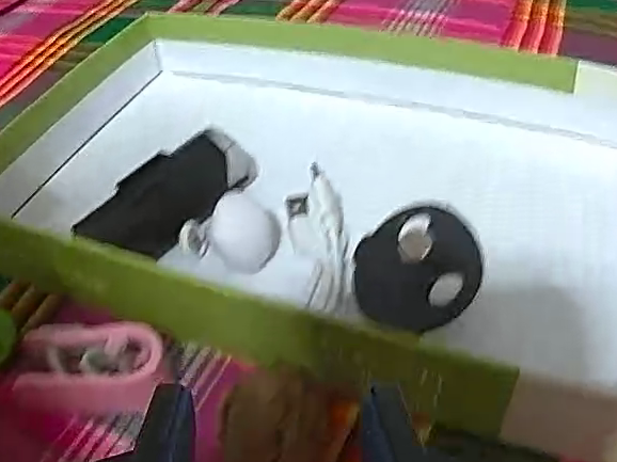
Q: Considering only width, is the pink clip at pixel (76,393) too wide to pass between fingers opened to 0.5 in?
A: Yes
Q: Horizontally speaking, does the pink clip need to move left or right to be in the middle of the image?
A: Right
